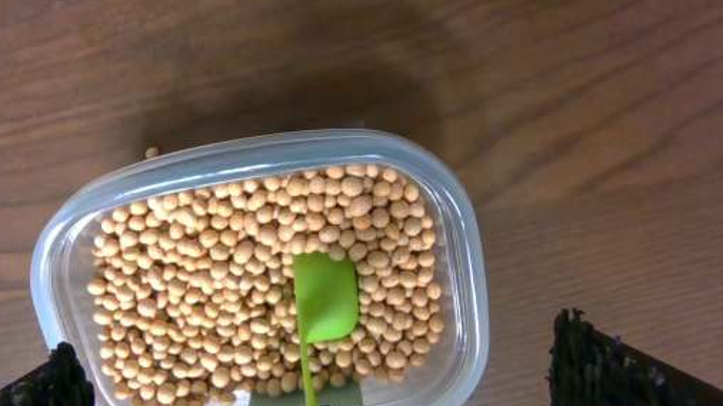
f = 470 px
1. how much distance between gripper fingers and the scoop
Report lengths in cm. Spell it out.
eight centimetres
